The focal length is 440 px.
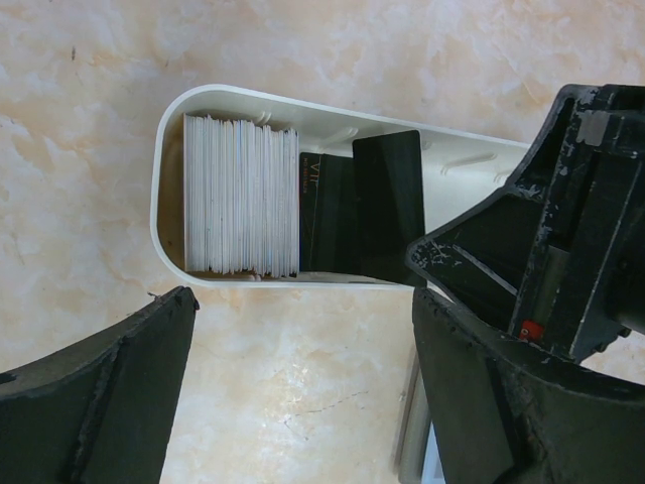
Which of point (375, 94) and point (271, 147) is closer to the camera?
point (271, 147)

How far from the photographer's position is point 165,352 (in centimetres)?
11.6

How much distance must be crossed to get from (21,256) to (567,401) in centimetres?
28.5

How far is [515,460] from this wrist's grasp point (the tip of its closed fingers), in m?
0.084

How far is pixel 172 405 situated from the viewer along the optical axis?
12.3cm

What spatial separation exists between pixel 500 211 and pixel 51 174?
0.826 feet

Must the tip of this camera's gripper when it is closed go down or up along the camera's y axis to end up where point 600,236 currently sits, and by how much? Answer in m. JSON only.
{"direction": "up", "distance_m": 0.021}

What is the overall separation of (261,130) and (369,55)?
14.3 centimetres

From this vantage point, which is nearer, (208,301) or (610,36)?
(208,301)

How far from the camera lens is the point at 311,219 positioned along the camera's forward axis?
31.4 cm

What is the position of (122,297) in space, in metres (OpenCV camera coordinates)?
(-0.128, 0.036, 0.271)

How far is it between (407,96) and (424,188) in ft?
0.247

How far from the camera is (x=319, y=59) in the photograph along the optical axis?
0.326 meters

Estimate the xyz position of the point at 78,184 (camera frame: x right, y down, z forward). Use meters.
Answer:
(-0.152, -0.036, 0.263)

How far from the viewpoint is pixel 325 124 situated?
26.5 centimetres

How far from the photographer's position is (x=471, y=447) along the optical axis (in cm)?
10.0

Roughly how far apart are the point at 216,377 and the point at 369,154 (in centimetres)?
17.9

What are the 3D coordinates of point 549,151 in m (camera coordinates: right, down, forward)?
(0.079, -0.032, 0.156)

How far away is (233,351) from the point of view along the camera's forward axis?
29.6 centimetres

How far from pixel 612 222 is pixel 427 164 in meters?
0.229

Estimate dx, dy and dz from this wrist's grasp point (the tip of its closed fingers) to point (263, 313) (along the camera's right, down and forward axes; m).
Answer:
(-0.035, 0.031, 0.156)

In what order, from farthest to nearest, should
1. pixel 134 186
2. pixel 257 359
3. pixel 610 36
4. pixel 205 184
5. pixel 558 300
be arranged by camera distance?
pixel 610 36 → pixel 257 359 → pixel 134 186 → pixel 205 184 → pixel 558 300

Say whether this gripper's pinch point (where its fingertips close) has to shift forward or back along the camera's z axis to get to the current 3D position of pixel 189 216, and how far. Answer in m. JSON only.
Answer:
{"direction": "forward", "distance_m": 0.083}

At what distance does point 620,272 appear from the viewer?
13.8 cm

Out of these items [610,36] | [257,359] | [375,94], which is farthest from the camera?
[610,36]

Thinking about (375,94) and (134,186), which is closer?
(134,186)

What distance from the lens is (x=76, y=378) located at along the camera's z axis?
0.238ft
